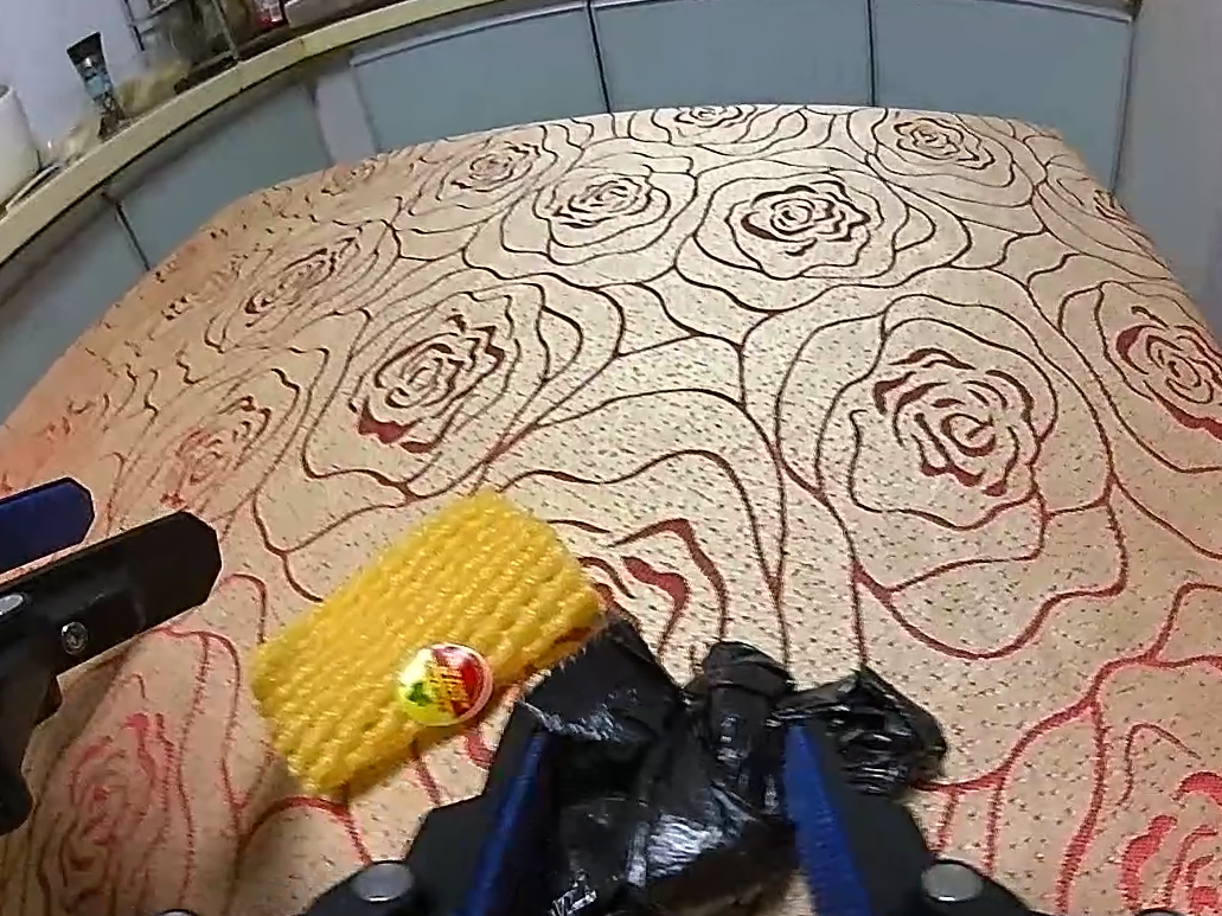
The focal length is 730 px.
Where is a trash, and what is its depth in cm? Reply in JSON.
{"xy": [671, 836], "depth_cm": 10.6}
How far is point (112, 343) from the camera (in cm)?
35.0
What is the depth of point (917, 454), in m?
0.185
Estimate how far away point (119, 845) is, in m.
0.138
